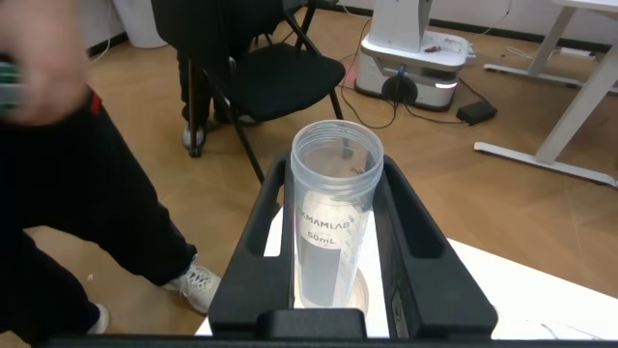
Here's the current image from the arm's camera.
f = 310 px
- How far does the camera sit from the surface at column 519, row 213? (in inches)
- 50.4 in.
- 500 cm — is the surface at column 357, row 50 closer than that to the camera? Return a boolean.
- True
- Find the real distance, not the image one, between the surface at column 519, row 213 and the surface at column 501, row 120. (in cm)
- 68.2 cm.
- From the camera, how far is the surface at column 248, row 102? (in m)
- 1.065 m.
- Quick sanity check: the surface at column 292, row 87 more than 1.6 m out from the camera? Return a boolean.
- False
